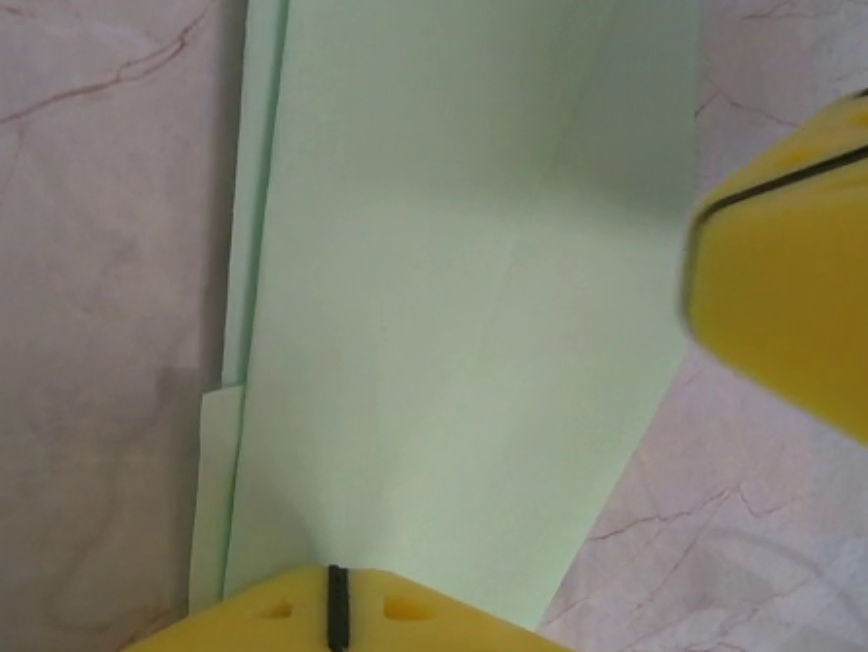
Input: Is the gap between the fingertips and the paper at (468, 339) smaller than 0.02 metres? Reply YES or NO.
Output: NO.
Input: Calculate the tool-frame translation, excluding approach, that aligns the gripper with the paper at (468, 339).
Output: Right by 0.018 metres, then up by 0.024 metres.
